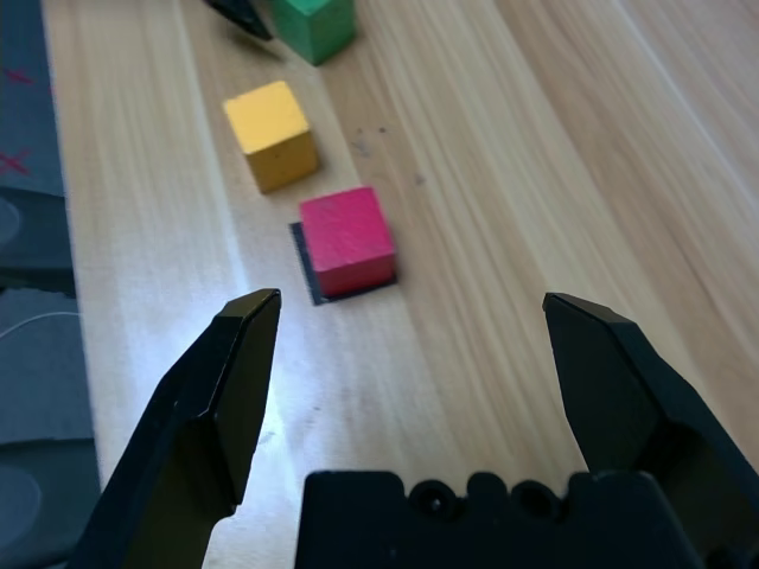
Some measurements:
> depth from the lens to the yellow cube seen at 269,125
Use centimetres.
The yellow cube seen at 269,125 sits about 25.4 centimetres away.
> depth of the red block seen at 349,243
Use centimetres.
The red block seen at 349,243 sits about 23.1 centimetres away.
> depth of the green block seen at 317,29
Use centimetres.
The green block seen at 317,29 sits about 29.5 centimetres away.
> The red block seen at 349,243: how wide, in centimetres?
Probably around 4.0 centimetres.
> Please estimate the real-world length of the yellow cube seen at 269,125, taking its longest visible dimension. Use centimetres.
It comes to about 5.4 centimetres.
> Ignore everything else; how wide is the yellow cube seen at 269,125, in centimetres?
I'd estimate 3.8 centimetres.
